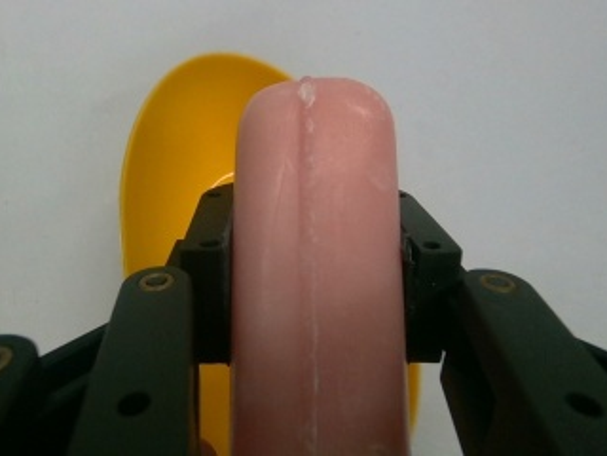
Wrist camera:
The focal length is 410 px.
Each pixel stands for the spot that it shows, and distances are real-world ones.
Find the distance between pixel (329, 31) and pixel (12, 211).
Pixel (329, 31) and pixel (12, 211) are 15.9 cm apart.

In terms of distance to the camera, which is greater: pixel (329, 31) or the yellow dish @ (169, 162)?
Comparing how far pixel (329, 31) and the yellow dish @ (169, 162) are from the camera, the farther is pixel (329, 31).

How far away does pixel (213, 156) sit from the point where this was shot?
From where the picture was taken, pixel (213, 156) is about 13.8 cm away.

Of pixel (571, 221) and pixel (213, 132), which sits deeper in the scene?
Between pixel (571, 221) and pixel (213, 132), the greater distance from the camera belongs to pixel (571, 221).

Check whether the distance from the camera to pixel (105, 280) is below 12 cm.
Nope

Can you estimate how far the yellow dish @ (169, 162) is from pixel (105, 280)?
Going straight from pixel (105, 280) to the yellow dish @ (169, 162) covers 6.2 cm.

Give me the depth of pixel (423, 99).
Relative to the camera, pixel (423, 99) sits at a depth of 19.0 cm.

